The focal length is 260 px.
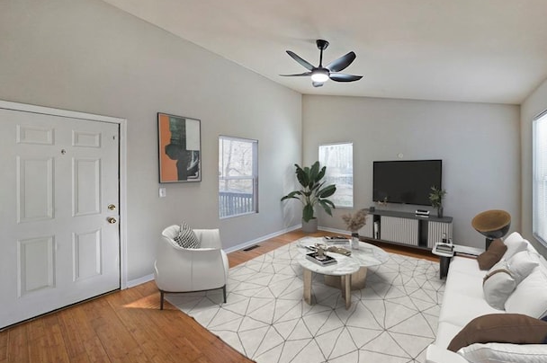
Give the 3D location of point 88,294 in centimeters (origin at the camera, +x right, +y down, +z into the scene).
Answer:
(-204, 125, 287)

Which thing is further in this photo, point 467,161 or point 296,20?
point 467,161

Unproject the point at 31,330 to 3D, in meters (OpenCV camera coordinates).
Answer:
(-2.18, 1.34, 2.34)

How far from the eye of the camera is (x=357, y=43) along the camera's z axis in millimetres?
2797

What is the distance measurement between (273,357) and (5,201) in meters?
2.70

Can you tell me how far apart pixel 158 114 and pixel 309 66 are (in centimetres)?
204

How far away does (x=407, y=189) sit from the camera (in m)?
4.80

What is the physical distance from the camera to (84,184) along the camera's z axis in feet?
9.25

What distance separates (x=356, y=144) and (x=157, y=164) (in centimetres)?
393

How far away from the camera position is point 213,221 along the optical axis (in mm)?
4222

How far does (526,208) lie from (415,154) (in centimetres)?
174

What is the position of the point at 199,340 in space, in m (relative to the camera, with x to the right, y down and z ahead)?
(-0.63, 1.35, 2.20)

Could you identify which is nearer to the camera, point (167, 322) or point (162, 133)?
point (167, 322)

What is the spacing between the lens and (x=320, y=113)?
5969 millimetres

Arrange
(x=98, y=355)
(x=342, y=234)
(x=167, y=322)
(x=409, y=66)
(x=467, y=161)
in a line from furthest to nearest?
1. (x=342, y=234)
2. (x=467, y=161)
3. (x=409, y=66)
4. (x=167, y=322)
5. (x=98, y=355)

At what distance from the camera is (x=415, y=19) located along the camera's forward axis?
6.88 feet

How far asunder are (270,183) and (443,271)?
127 inches

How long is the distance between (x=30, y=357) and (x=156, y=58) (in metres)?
3.30

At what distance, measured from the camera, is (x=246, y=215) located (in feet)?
15.9

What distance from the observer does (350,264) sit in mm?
2817

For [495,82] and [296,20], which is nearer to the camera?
[296,20]

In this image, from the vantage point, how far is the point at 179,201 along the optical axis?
3.73 metres

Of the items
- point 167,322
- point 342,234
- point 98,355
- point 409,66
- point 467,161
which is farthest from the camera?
point 342,234
